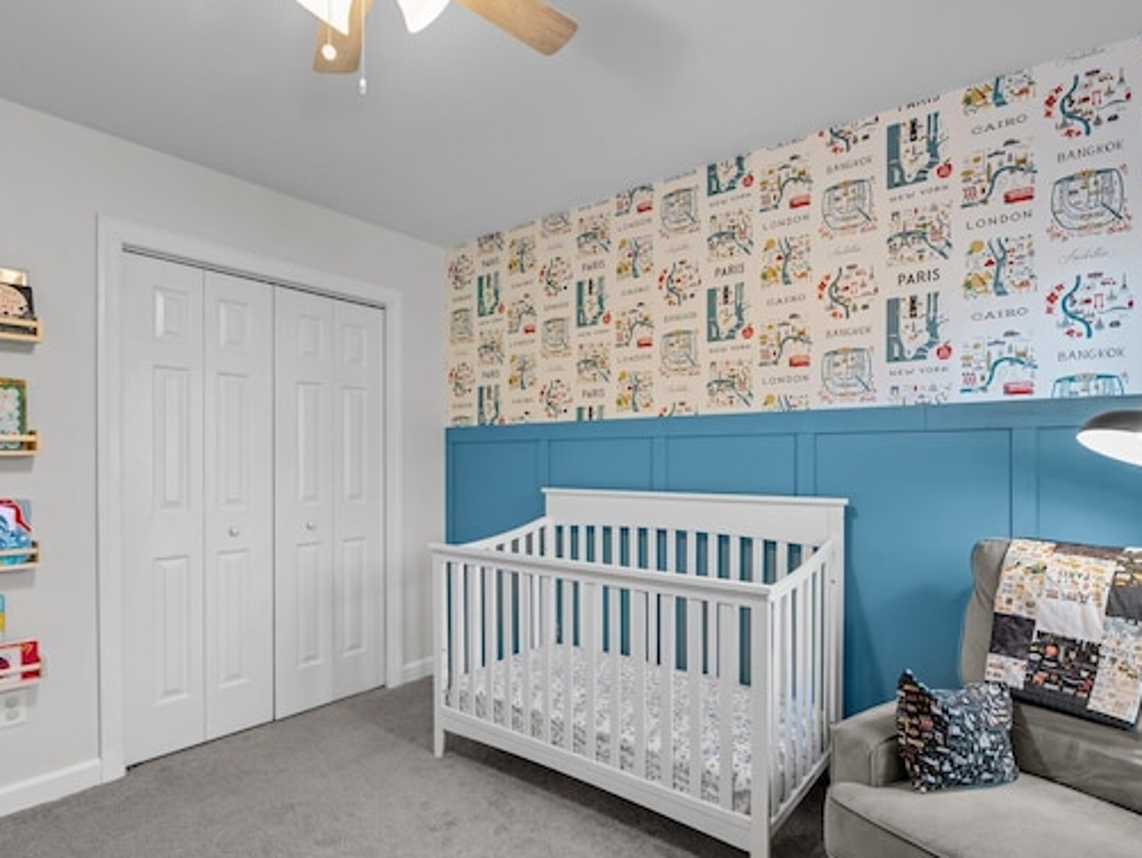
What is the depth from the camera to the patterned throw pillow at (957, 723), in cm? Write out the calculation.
Edge pixels: (896, 731), (1012, 730)
Real span across the line of sight: about 27.0 cm
Span in pixels = sqrt((1012 - 896)^2 + (731 - 730)^2) = 116 px
Focal length: about 690 px
Distance = focal length * real span / span in pixels = 690 * 27.0 / 116 = 160.6 cm
